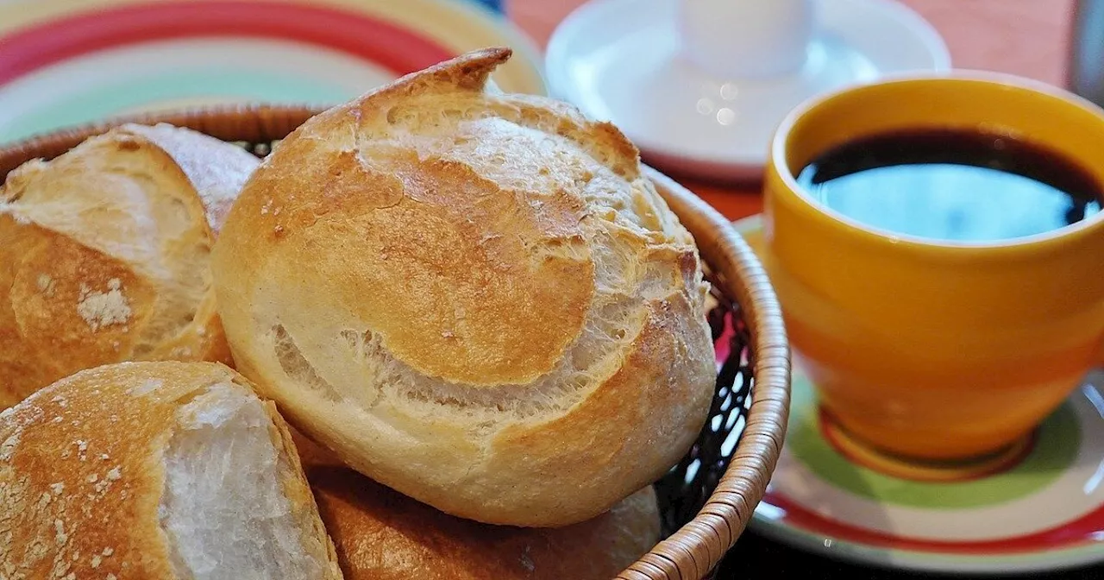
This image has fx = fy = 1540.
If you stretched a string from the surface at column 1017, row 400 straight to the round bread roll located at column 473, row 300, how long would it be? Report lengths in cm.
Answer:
14.4 cm.
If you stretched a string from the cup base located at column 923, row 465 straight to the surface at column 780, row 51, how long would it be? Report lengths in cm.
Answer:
17.8 cm.
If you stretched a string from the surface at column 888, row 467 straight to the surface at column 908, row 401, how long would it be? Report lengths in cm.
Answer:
2.2 cm.
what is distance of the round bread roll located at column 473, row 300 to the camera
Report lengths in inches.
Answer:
11.7 in.
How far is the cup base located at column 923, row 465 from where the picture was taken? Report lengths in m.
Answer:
0.383 m.
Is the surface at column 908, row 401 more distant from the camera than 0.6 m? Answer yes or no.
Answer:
No.
